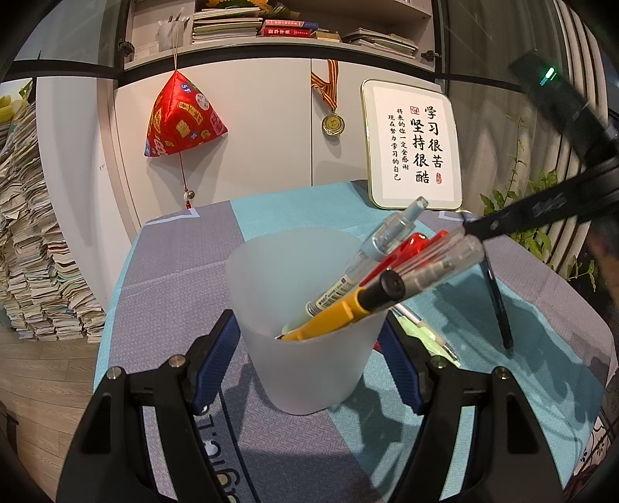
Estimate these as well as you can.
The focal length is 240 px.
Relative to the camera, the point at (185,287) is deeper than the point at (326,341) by 14.1 cm.
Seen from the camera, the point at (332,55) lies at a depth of 49.0 cm.
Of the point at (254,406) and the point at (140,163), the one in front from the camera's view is the point at (254,406).
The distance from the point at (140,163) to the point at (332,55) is 58.8 cm.
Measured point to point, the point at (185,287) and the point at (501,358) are 30.9 cm apart.
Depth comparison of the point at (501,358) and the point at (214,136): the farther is the point at (214,136).
